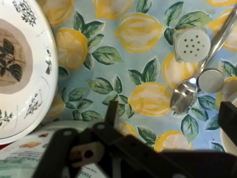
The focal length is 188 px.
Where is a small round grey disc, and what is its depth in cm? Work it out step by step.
Position in the image: (211, 80)
Endpoints: (201, 73), (221, 89)
Size in the image = √((221 − 201)² + (89 − 73)²) = 26 px
Real size ≈ 4.4 cm
Depth = focal length × real size ÷ size in the image = 188 × 4.4 ÷ 26 = 31.8 cm
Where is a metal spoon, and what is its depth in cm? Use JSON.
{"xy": [222, 36], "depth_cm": 30.6}
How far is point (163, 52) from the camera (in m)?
0.331
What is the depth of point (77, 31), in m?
0.345
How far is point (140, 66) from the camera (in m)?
0.344
